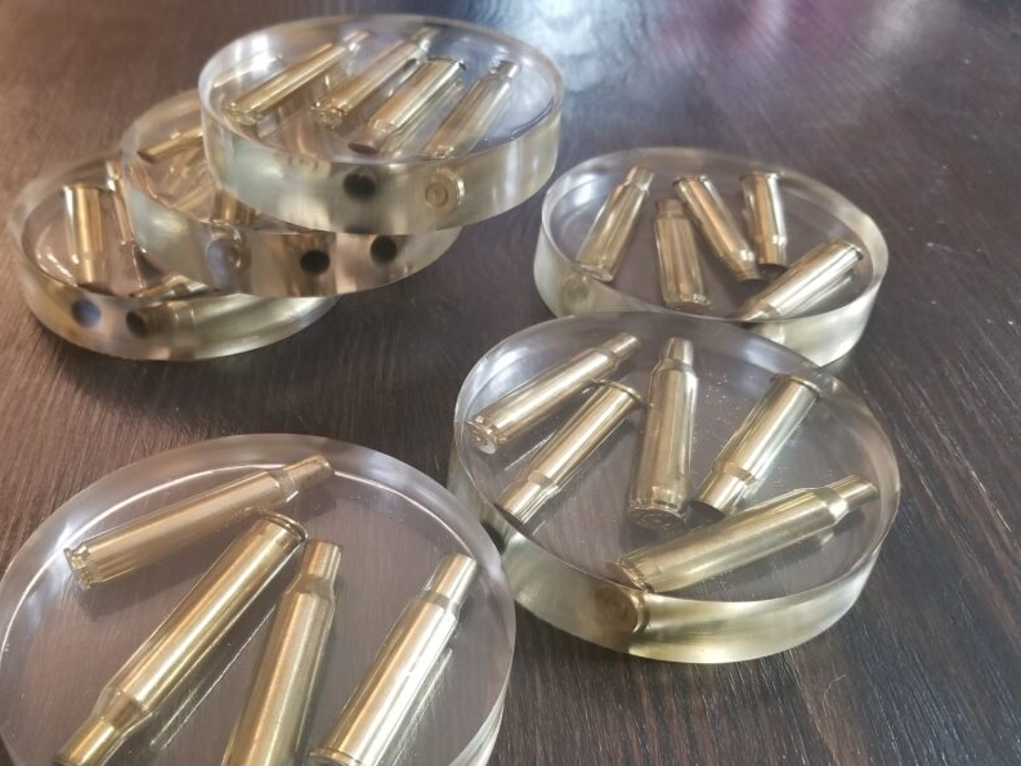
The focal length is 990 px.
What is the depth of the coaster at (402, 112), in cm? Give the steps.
Edges: (202, 126), (561, 126)
Real size ≈ 9.9 cm
Size in pixels = 561 - 202 = 359 px
Depth = focal length × real size / size in pixels = 990 × 9.9 / 359 = 27.3 cm
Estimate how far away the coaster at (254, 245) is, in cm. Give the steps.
Edges: (130, 126), (413, 274)
Real size ≈ 9.2 cm
Size in pixels = √((413 - 130)² + (274 - 126)²) = 319 px
Depth = focal length × real size / size in pixels = 990 × 9.2 / 319 = 28.6 cm
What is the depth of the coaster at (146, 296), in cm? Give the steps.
Edges: (29, 183), (280, 341)
Real size ≈ 8.9 cm
Size in pixels = √((280 - 29)² + (341 - 183)²) = 297 px
Depth = focal length × real size / size in pixels = 990 × 8.9 / 297 = 29.7 cm
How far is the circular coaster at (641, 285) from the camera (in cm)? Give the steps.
Edges: (540, 211), (885, 276)
Real size ≈ 10.5 cm
Size in pixels = √((885 - 540)² + (276 - 211)²) = 351 px
Depth = focal length × real size / size in pixels = 990 × 10.5 / 351 = 29.6 cm
